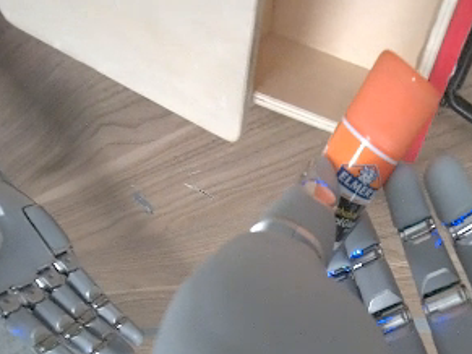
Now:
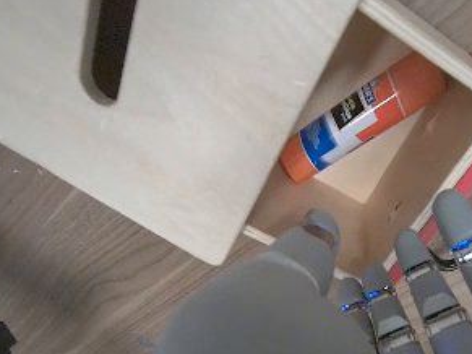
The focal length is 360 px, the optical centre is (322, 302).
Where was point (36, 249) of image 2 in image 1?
[50, 68]
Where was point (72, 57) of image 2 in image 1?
out of view
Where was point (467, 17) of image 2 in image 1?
out of view
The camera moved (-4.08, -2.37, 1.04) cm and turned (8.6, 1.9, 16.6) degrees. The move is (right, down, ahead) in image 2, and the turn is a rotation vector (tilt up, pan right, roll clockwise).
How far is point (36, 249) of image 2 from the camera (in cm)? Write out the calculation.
In image 1: (50, 68)
Lens distortion: small, but non-square pixels can throw off triangulation
Depth: about 38.1 cm
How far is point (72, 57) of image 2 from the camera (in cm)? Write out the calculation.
In image 1: out of view, so can't triangulate
Depth: about 14.6 cm
